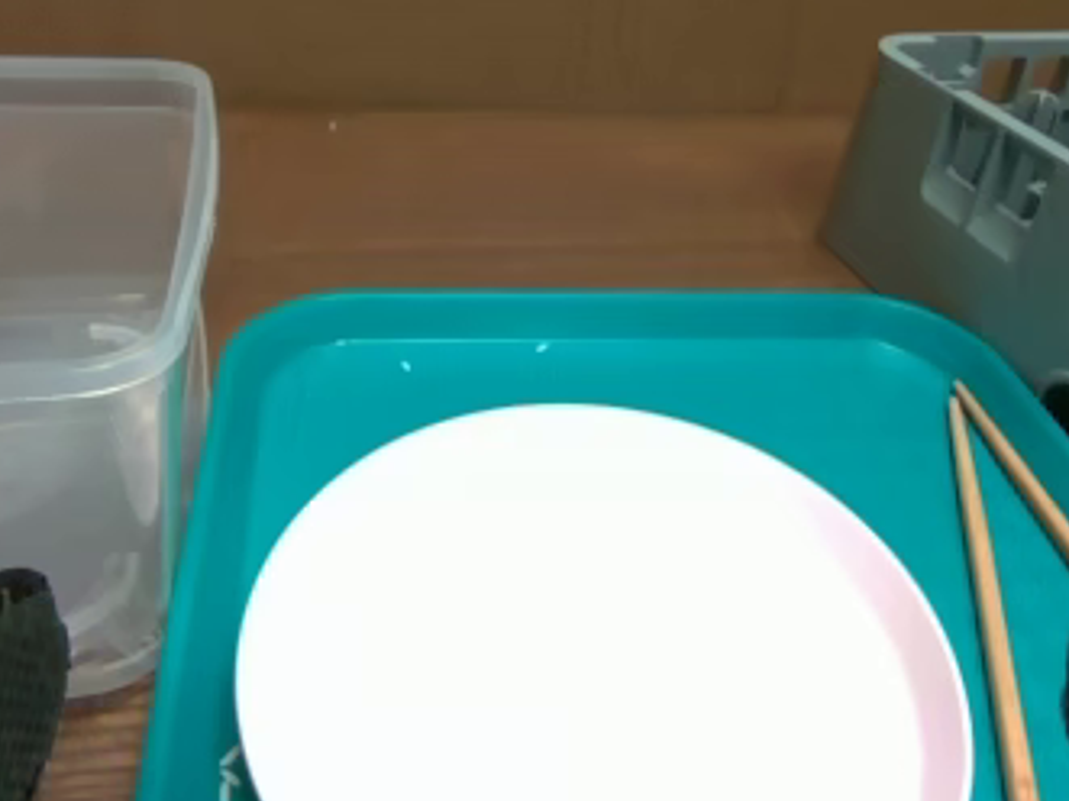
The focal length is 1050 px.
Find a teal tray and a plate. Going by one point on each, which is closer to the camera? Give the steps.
Teal tray: pixel (815, 373), depth ≈ 42.2 cm
Plate: pixel (586, 637), depth ≈ 29.2 cm
Compare the depths: 29.2 < 42.2
Answer: plate
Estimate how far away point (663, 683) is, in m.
0.282
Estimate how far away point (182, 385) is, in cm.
23.9
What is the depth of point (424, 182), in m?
0.537
